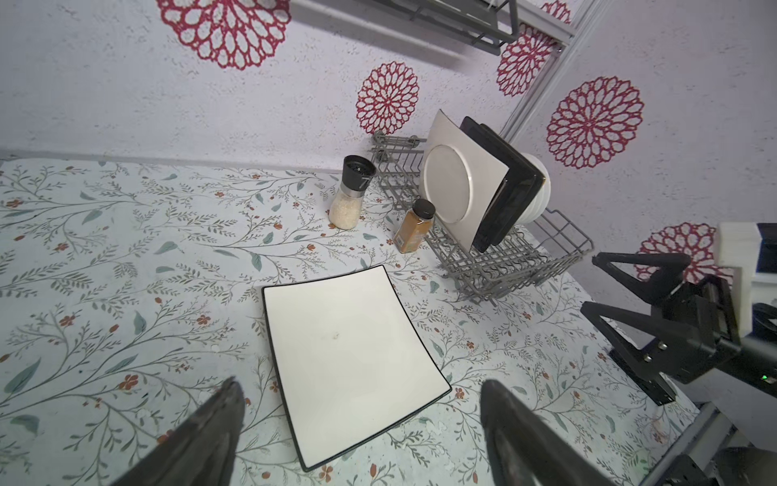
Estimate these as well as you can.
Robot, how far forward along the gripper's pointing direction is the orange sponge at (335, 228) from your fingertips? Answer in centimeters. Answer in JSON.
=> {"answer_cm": null}
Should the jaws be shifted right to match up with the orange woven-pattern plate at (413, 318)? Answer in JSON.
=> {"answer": null}
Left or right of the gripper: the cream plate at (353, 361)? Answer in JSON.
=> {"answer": "left"}
